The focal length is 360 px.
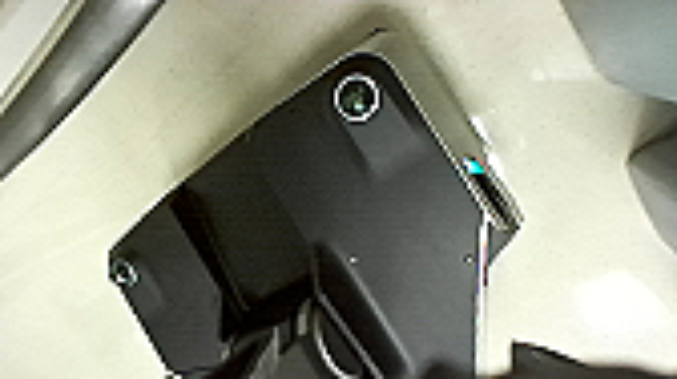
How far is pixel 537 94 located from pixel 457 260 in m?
0.372

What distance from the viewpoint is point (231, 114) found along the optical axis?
0.815 m

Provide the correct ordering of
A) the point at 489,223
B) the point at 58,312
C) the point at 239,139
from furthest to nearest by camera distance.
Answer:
the point at 58,312, the point at 239,139, the point at 489,223

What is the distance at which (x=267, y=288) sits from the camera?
591 mm

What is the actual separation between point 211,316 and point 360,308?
283mm

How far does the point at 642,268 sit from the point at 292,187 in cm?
66.1

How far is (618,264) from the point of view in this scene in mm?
677

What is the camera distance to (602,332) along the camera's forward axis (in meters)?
0.726

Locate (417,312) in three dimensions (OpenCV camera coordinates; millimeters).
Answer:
(103, 160, 471)

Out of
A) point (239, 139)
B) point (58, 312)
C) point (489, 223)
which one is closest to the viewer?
point (489, 223)

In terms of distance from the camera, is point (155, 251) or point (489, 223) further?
point (155, 251)

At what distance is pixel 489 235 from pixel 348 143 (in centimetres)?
20.1

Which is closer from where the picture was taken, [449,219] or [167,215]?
[449,219]

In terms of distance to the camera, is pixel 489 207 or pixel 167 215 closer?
pixel 489 207

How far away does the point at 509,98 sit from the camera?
2.105 feet

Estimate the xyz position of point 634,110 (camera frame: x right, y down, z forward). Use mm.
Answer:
(486, -129, 595)

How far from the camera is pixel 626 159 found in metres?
0.621

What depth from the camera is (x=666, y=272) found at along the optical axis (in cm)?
65.7

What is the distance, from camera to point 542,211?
26.98 inches

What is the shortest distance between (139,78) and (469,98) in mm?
739

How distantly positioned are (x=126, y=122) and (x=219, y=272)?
21.12 inches

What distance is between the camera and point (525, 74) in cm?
62.3

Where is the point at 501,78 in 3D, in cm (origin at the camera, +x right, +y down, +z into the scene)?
(28.6, -19.4, 63.6)
